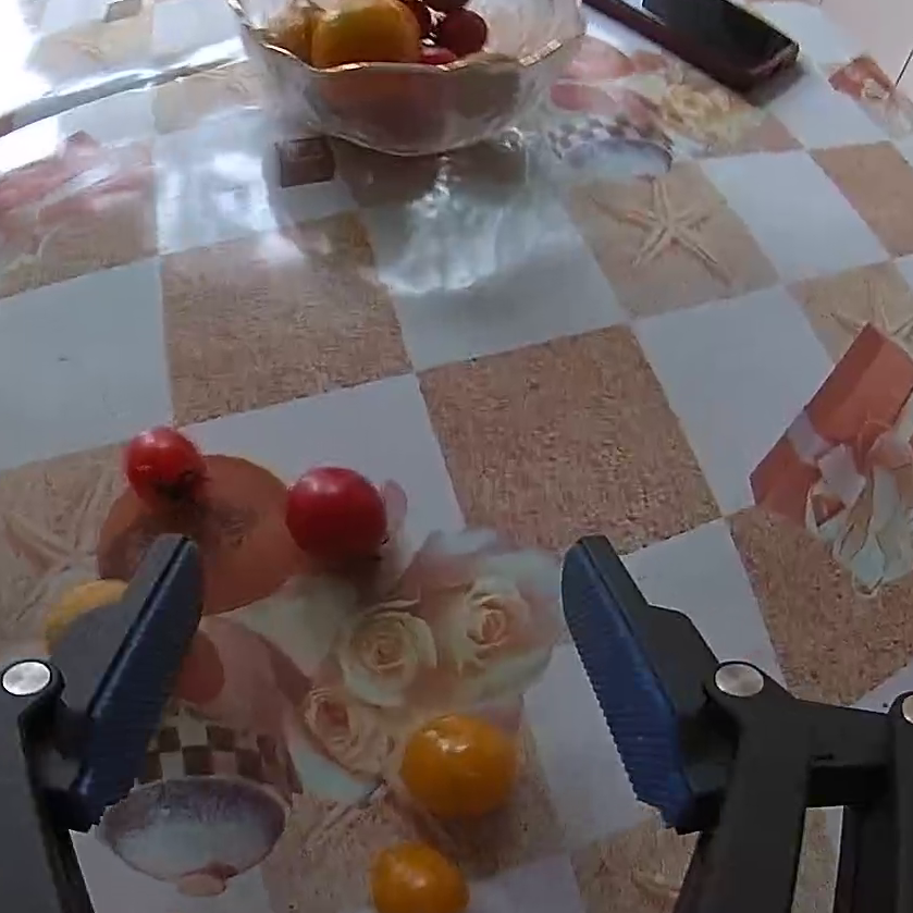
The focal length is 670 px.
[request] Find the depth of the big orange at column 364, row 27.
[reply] ~18.6 cm
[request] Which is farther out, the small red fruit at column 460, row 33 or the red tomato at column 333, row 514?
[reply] The small red fruit
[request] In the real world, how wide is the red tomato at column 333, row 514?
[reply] ~2.1 cm
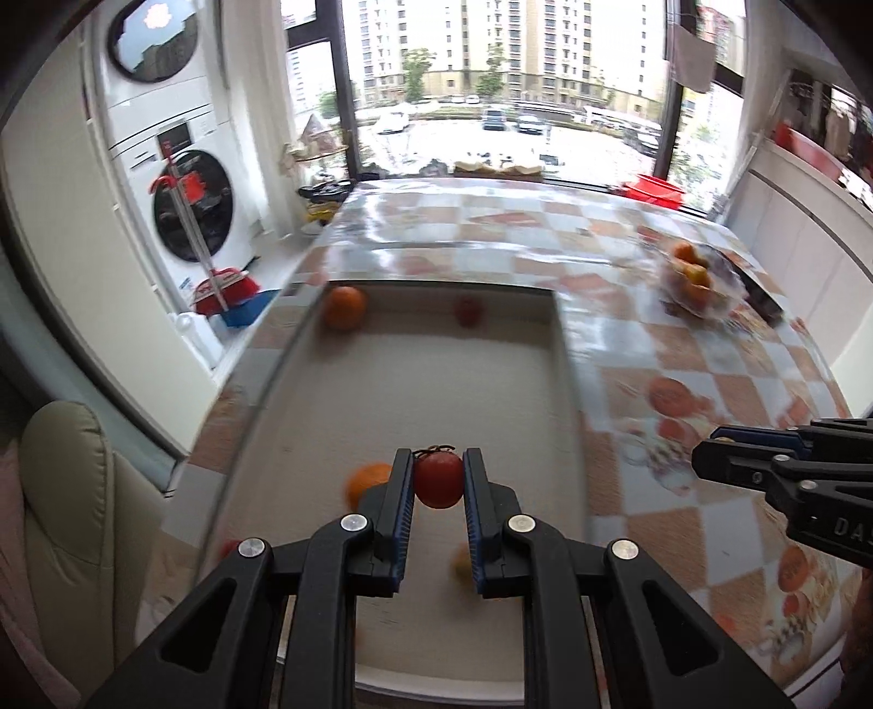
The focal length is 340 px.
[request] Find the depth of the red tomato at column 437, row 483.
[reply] ~11.2 cm
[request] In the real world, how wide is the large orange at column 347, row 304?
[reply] ~3.7 cm
